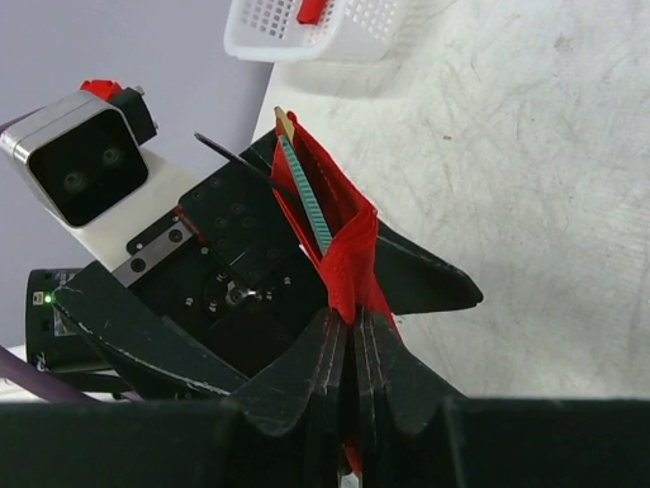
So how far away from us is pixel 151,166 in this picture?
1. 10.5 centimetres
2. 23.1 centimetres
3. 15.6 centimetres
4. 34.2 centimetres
2. 23.1 centimetres
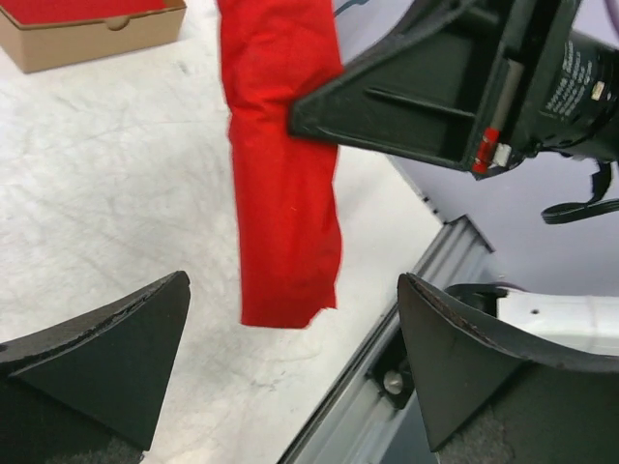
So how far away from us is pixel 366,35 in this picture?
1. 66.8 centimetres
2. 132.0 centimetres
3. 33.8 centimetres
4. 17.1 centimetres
1. 66.8 centimetres
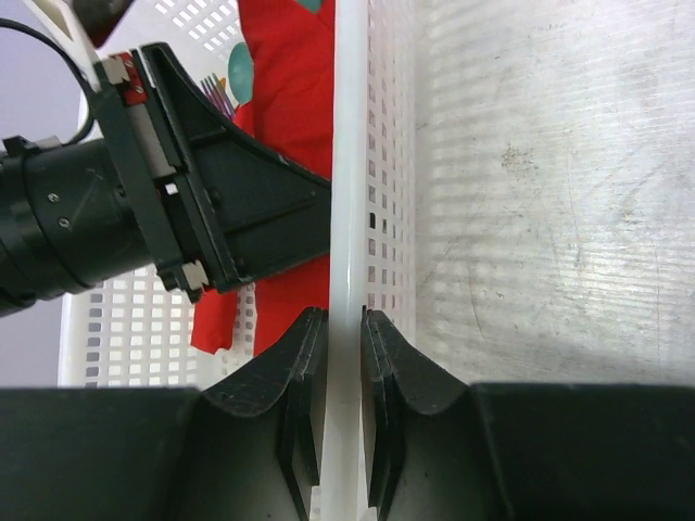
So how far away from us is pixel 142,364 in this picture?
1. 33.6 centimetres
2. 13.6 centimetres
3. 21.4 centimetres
1. 33.6 centimetres
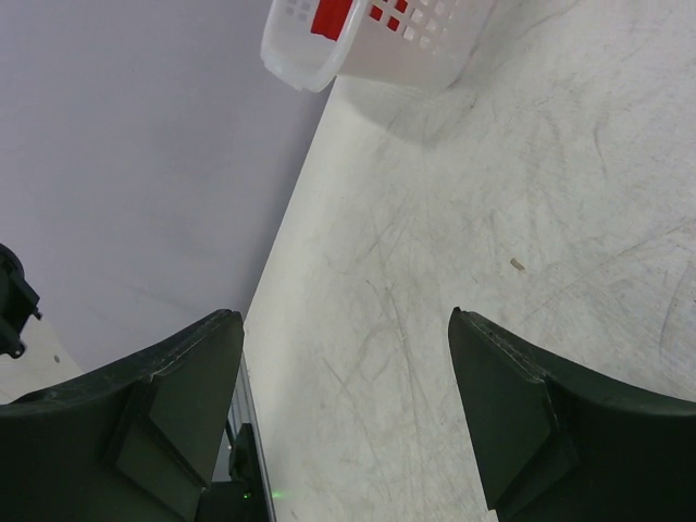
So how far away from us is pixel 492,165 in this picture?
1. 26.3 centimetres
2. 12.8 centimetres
1. 26.3 centimetres
